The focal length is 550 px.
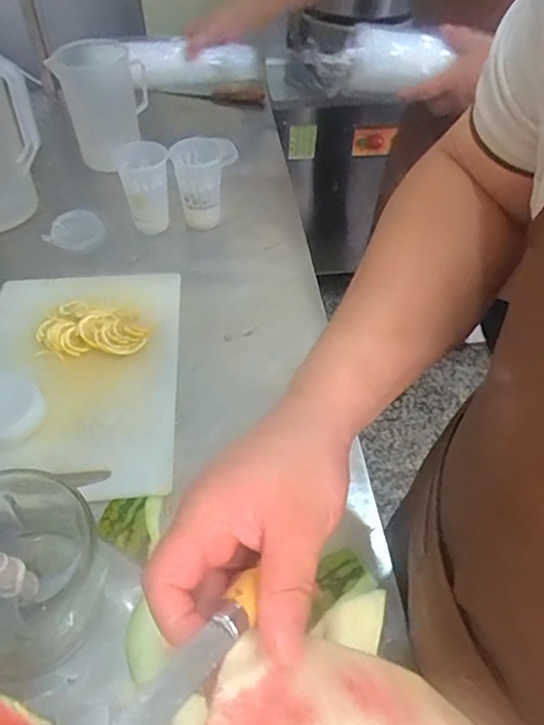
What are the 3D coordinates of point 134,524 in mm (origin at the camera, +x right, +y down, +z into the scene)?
(-153, 181, 613)

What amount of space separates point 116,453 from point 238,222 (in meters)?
0.550

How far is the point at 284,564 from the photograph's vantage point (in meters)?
0.266

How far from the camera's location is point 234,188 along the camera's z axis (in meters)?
1.437

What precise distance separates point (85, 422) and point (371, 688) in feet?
1.695

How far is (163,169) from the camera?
89.3 cm

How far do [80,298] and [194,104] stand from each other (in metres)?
0.704

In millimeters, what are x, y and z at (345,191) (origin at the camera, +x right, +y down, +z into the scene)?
(248, -575, 1853)

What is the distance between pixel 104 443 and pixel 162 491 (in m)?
0.096

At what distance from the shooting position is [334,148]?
5.633 feet

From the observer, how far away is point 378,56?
0.797m

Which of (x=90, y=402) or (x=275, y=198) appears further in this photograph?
(x=275, y=198)

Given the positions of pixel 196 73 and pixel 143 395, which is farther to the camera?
pixel 196 73

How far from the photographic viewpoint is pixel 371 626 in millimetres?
536

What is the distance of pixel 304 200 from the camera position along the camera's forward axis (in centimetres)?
174.1

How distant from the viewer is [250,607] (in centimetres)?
26.6

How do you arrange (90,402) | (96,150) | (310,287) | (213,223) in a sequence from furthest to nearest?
(96,150) → (213,223) → (310,287) → (90,402)

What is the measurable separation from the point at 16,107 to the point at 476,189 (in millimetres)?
813

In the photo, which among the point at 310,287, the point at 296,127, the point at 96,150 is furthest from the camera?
the point at 296,127

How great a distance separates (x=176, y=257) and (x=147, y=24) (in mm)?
1260

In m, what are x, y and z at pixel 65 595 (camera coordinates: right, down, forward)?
(-0.209, 0.236, 0.558)

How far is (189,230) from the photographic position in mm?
995

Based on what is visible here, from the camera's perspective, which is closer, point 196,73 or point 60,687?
point 60,687
